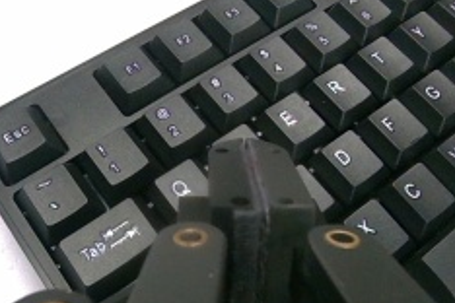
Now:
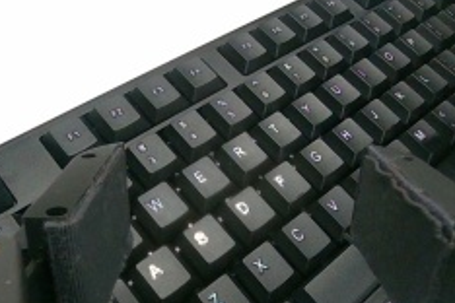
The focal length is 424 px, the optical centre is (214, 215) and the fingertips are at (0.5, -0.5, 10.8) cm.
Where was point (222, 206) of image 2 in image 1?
[315, 156]
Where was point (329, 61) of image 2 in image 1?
out of view
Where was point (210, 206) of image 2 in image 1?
[301, 156]
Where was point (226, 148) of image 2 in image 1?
[319, 83]
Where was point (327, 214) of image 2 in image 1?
[449, 165]
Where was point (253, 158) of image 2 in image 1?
[353, 95]
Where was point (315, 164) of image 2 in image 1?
[433, 102]
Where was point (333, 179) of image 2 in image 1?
[453, 123]
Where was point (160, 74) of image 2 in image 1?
out of view
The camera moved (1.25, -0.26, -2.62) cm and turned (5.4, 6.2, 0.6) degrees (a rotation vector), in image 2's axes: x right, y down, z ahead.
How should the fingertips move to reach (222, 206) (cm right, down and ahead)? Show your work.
In image 1: (315, 156)
Lens distortion: small
With the camera's turn undone = (315, 156) rotated by (-5.4, -6.2, -0.6) degrees = (266, 196)
Disparity in x = 266 − 222 = 44 px
Pixels from centre = 266 − 214 = 52 px
Depth = (focal length × move right − pixels from centre × move ahead) ÷ disparity = (424 × 1.25 − 52 × (-2.62)) ÷ 44 = (530 − (-136.24)) ÷ 44 = 666.24 ÷ 44 = 15.1 cm
Right of the camera = (x − centre x) × depth ÷ focal length = (222 − 214) × 15.1 ÷ 424 = 0.3 cm
Down from the camera = (y − centre y) × depth ÷ focal length = (206 − 215) × 15.1 ÷ 424 = -0.3 cm
From the fingertips = (right, down, depth) − fingertips = (0.3, -0.3, 15.1) − (0.5, -0.5, 10.8) = (-0.2, 0.2, 4.3) cm
Between the fingers? no
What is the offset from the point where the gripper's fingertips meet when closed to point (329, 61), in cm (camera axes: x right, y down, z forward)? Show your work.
In image 1: out of view, so can't triangulate
Depth by eye ≈ 18.6 cm
Right of the camera = (x − centre x) × depth ÷ focal length = (329 − 214) × 18.6 ÷ 424 = 5.0 cm
Down from the camera = (y − centre y) × depth ÷ focal length = (61 − 215) × 18.6 ÷ 424 = -6.8 cm
From the fingertips = (right, down, depth) − fingertips = (5.0, -6.8, 18.6) − (0.5, -0.5, 10.8) = (4.5, -6.3, 7.8) cm
Between the fingers? no
